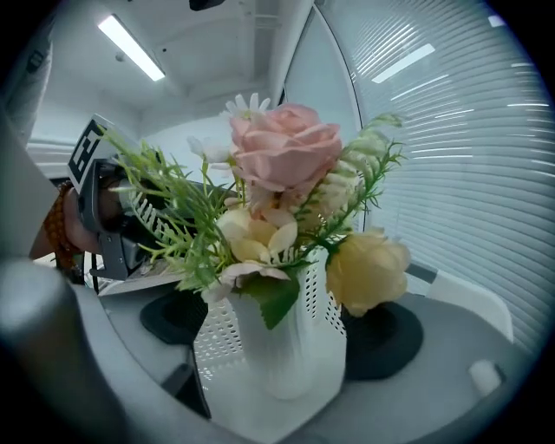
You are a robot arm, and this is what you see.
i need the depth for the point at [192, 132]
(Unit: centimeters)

roughly 212.7 cm

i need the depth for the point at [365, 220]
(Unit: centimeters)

roughly 60.5 cm

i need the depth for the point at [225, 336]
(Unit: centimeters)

roughly 46.2 cm

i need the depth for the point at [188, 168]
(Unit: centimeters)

roughly 230.3 cm

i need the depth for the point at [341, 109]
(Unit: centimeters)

roughly 57.2 cm

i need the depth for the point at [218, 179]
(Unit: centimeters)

roughly 241.3 cm

